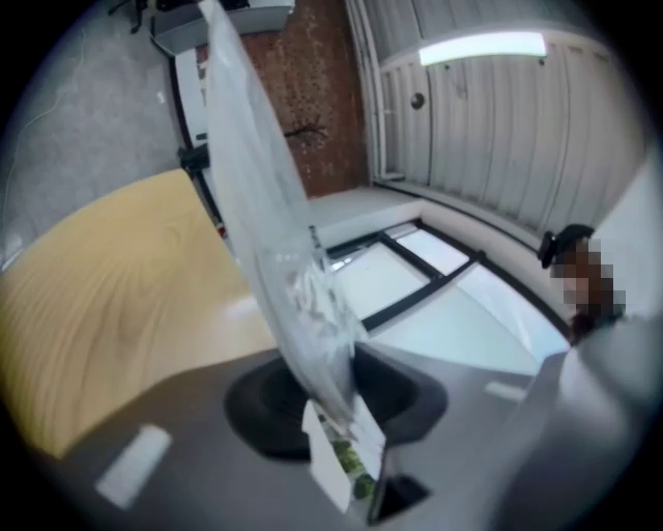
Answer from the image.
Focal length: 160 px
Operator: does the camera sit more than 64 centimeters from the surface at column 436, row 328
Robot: yes
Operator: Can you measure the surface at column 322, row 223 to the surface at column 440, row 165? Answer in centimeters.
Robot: around 174.2 centimeters
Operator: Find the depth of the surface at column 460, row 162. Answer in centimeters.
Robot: around 131.7 centimeters
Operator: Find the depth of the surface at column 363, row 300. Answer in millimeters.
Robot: around 1232 millimeters
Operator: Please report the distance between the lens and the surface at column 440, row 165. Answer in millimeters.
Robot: around 1575 millimeters
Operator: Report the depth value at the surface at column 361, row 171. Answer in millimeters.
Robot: around 2442 millimeters
